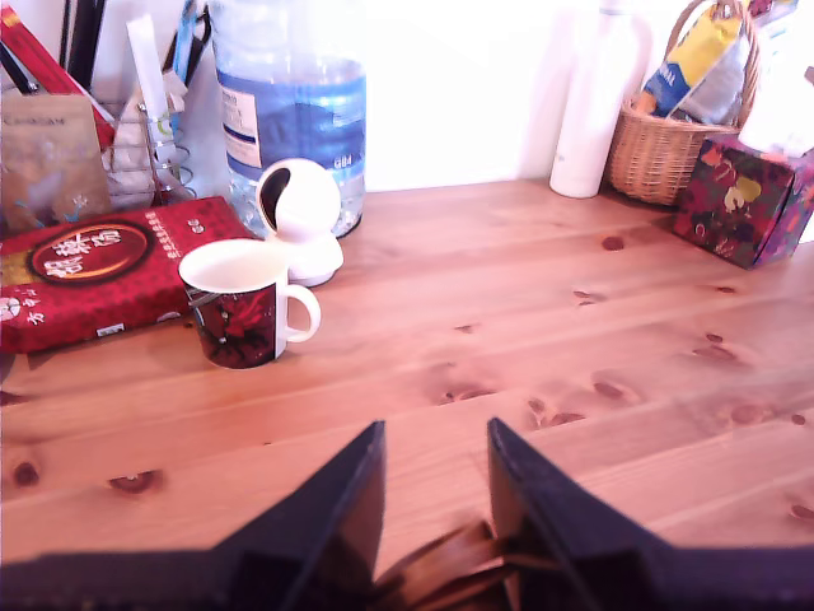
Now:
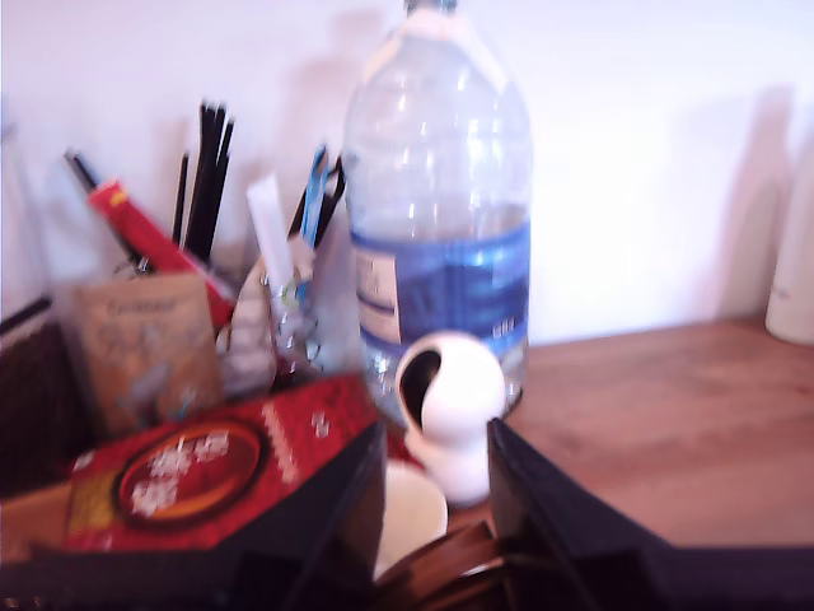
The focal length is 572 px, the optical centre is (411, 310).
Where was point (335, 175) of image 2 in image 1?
[202, 20]
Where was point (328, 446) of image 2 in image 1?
[203, 238]
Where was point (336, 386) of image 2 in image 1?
[208, 202]
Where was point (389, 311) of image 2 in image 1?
[251, 139]
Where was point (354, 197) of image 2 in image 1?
[220, 42]
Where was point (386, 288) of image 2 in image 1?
[247, 119]
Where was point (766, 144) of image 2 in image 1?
[559, 34]
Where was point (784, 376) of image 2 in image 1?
[549, 216]
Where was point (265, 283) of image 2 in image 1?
[143, 108]
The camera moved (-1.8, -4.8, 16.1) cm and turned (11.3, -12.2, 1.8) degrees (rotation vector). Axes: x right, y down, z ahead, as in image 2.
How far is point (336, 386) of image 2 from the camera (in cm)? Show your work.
Match in image 1: (208, 202)
Lens distortion: small
With the camera's turn undone = (208, 202) rotated by (-11.3, 12.2, -1.8) degrees = (338, 323)
Disparity in y = 323 - 386 = -63 px
Pixels from centre = 323 - 310 = 13 px
Depth = (focal length · move down - pixels from centre · move ahead) / disparity = (572 · (-4.8) - 13 · 16.1) / (-63) = (-2745.6 - 209.3) / (-63) = -2954.9 / (-63) = 46.9 cm
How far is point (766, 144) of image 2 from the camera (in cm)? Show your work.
Match in image 1: (559, 34)
Lens distortion: small
With the camera's turn undone = (559, 34) rotated by (-11.3, 12.2, -1.8) degrees = (675, 141)
Disparity in x = 675 - 766 = -91 px
Pixels from centre = 675 - 411 = 264 px
Depth = (focal length · move right - pixels from centre · move ahead) / disparity = (572 · (-1.8) - 264 · 16.1) / (-91) = (-1029.6 - 4250.4) / (-91) = -5280 / (-91) = 58.0 cm
